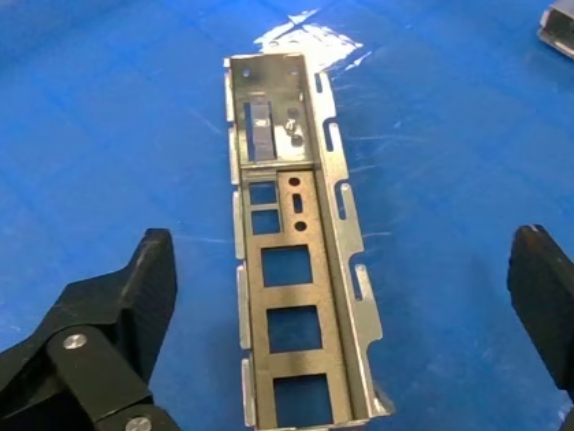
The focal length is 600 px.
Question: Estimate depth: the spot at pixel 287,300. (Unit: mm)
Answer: 187mm.

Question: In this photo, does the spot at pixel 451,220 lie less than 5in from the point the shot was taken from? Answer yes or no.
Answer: No.

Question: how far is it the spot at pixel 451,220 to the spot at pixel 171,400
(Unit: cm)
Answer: 11.3cm.

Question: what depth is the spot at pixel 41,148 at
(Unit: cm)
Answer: 23.6cm.

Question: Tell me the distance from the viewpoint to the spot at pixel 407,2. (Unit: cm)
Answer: 27.8cm.

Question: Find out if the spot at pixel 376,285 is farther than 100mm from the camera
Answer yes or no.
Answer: Yes.

